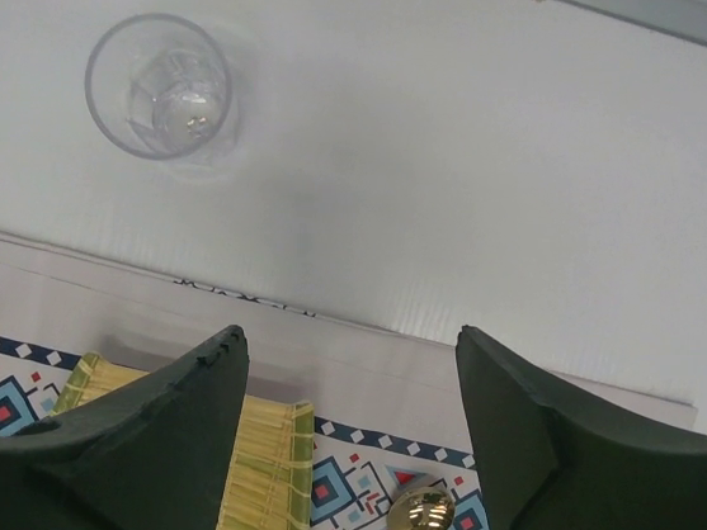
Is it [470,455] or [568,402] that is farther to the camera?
[470,455]

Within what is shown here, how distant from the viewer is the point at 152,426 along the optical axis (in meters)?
0.079

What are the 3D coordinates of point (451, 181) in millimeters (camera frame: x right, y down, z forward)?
(59, -50, 299)

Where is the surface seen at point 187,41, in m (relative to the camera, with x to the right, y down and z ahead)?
(-0.096, -0.129, 0.287)

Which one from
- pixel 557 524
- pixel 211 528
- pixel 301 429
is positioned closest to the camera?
pixel 557 524

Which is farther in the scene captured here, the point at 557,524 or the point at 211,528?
the point at 211,528

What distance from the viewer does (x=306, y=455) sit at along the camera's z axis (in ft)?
0.873

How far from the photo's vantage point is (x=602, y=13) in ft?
1.001

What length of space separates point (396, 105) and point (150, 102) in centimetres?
14.3

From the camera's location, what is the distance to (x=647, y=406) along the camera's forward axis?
31.0 cm

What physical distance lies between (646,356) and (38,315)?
37.2 cm

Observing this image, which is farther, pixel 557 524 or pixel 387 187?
pixel 387 187

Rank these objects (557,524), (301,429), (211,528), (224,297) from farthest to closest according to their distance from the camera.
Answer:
1. (224,297)
2. (301,429)
3. (211,528)
4. (557,524)

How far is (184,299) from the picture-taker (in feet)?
0.953

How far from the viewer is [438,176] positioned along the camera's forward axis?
29.8cm

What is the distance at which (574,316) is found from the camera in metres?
0.306

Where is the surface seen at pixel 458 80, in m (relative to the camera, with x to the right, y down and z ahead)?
(0.063, -0.111, 0.297)

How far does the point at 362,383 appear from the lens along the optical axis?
29.8cm

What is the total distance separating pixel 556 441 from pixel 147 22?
30.7 cm

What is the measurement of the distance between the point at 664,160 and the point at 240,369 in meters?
0.298

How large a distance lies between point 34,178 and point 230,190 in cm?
11.2

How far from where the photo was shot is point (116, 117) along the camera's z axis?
0.281 metres

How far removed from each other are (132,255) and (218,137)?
0.280 feet
